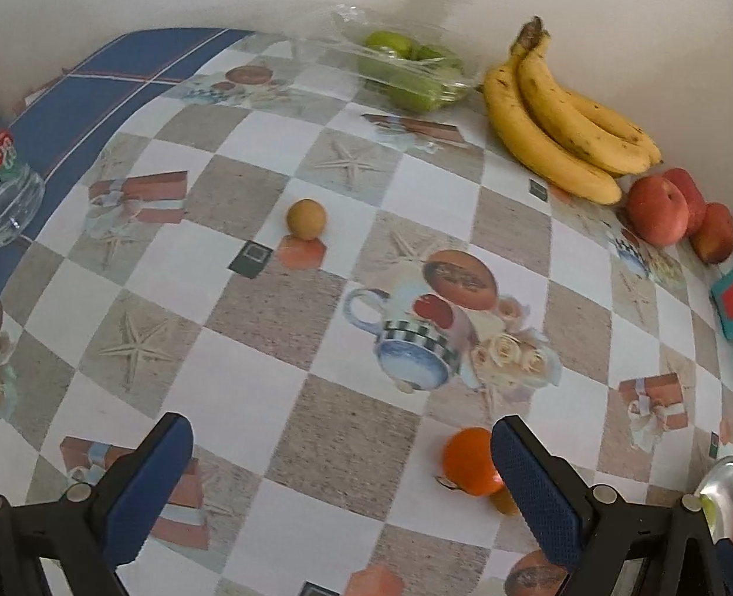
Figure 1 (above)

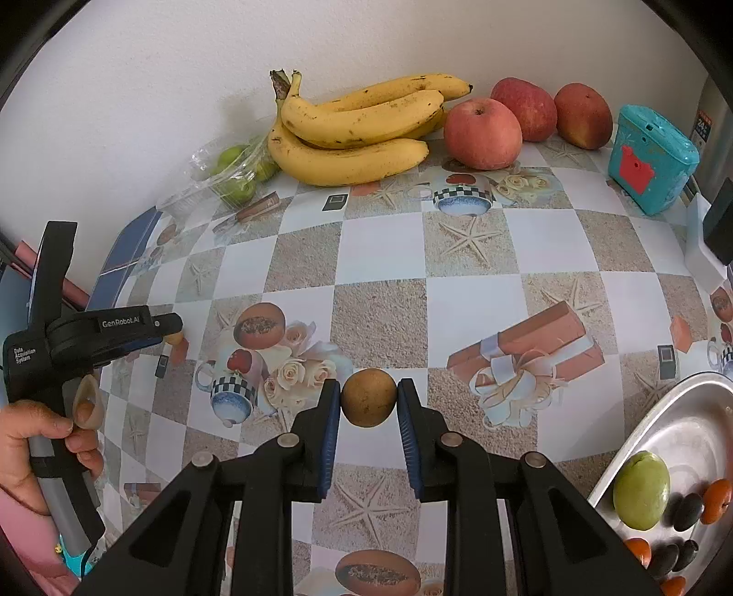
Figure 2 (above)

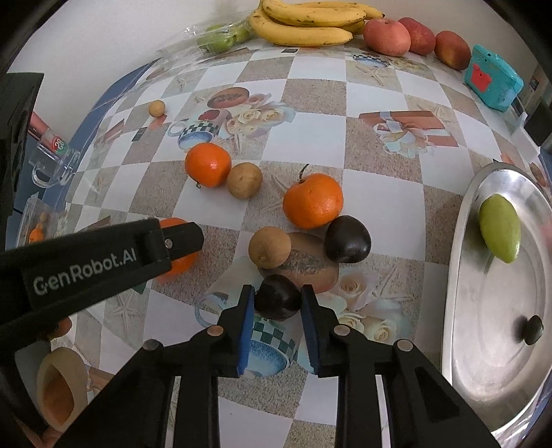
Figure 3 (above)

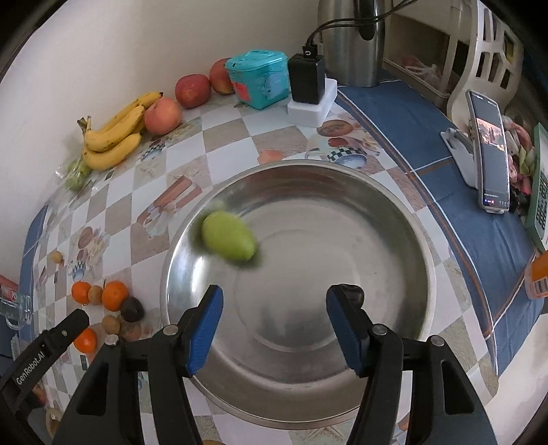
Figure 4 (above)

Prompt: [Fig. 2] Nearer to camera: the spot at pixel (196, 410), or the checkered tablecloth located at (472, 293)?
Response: Closer: the checkered tablecloth located at (472, 293)

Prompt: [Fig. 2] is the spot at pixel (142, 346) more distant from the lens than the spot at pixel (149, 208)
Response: No.

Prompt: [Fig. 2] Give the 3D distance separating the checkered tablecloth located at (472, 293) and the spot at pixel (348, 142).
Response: The distance is about 16.7 cm.

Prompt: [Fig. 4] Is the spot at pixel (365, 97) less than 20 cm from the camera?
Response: No.

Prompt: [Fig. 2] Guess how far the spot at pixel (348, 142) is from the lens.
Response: Somewhere near 21.5 cm.

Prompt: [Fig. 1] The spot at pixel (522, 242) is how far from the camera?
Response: 24.7 cm.

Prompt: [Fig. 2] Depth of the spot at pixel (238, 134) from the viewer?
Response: About 31.7 cm.

